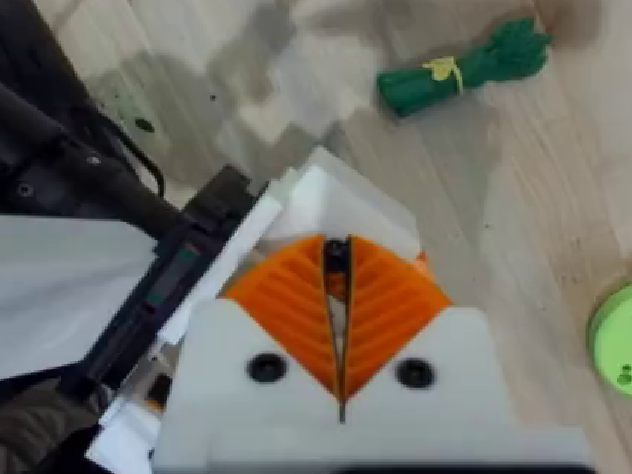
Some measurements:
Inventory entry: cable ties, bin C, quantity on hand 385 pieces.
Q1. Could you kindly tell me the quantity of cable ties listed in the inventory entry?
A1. 385 pieces

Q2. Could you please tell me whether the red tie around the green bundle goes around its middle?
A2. The tie does go around the middle of the bundle, but it is yellow rather than red.

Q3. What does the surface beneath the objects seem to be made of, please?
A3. It seems to be made of pale wood or a wood-look material.

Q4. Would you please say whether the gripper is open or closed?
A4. Closed, or very nearly so.

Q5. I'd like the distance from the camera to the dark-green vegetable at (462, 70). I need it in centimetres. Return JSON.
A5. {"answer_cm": 32.2}

